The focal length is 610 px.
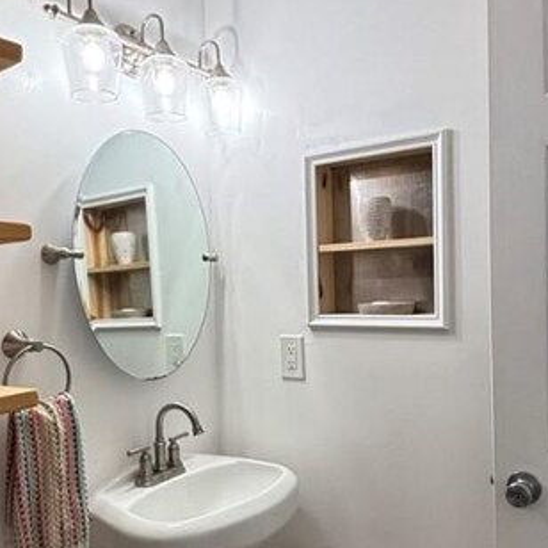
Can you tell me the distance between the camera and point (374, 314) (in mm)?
1604

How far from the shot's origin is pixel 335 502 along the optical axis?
1.65 meters

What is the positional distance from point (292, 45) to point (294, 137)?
0.26m

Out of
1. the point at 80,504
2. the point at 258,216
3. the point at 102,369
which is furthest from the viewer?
the point at 258,216

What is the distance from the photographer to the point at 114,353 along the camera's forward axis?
5.04 ft

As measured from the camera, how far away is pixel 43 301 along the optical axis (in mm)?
1404

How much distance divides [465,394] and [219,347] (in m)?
0.76

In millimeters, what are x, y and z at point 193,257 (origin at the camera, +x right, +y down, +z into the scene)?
(-236, -45, 1785)

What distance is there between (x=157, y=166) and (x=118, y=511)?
901mm

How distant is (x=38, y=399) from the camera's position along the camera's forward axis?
1.24m

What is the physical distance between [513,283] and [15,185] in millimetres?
1090

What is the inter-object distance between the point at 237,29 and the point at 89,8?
0.55 m

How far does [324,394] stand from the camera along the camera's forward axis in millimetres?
1669

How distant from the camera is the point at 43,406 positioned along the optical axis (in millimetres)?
1283

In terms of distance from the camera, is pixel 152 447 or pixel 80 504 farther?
pixel 152 447

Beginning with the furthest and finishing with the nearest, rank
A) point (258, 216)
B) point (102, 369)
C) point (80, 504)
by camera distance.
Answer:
point (258, 216)
point (102, 369)
point (80, 504)

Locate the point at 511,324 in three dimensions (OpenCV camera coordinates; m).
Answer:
(0.48, 0.11, 1.25)

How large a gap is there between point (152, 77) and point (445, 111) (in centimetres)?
74

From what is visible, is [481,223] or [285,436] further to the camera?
[285,436]

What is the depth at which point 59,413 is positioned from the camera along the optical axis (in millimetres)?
1296

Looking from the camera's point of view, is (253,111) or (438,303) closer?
(438,303)

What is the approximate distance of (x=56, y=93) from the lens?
146 centimetres

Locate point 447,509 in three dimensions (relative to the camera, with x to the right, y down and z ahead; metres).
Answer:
(0.42, 0.58, 1.47)
